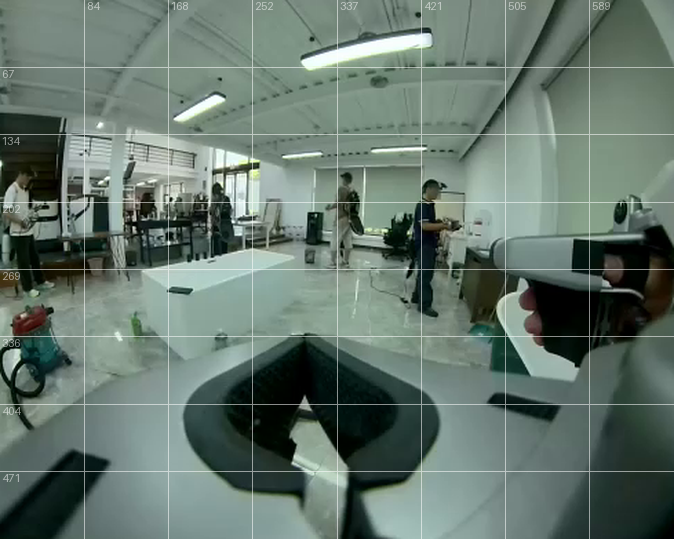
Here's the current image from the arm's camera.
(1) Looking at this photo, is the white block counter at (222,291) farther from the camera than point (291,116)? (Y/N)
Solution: N.
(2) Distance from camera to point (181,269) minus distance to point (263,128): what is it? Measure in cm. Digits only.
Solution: -184
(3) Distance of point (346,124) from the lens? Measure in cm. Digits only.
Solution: 342
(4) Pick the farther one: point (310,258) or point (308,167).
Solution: point (308,167)
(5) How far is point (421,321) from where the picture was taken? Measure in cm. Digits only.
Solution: 233
